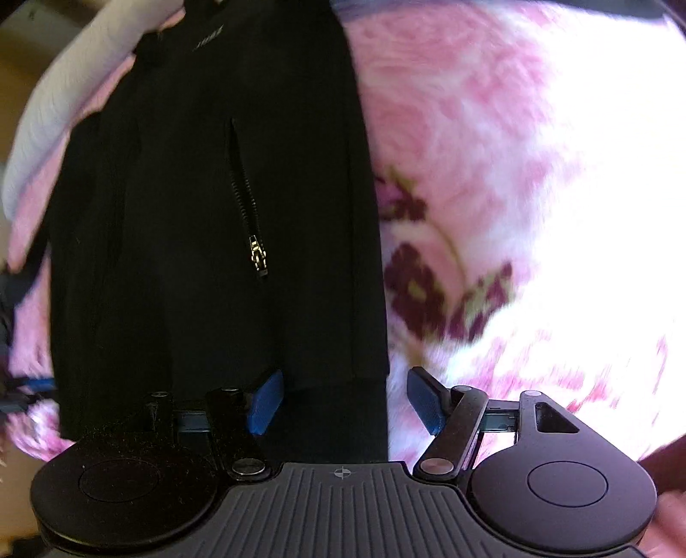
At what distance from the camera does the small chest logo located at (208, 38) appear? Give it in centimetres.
The depth is 19.7 centimetres.
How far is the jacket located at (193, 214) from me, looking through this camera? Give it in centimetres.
That's 18.4 centimetres.
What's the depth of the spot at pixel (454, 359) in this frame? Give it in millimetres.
Maybe 162 millimetres.
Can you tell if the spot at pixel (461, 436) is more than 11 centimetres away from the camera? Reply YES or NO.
NO.
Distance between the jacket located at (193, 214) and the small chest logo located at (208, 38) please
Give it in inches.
~7.2 inches
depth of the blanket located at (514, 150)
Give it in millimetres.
It's 153 millimetres away.
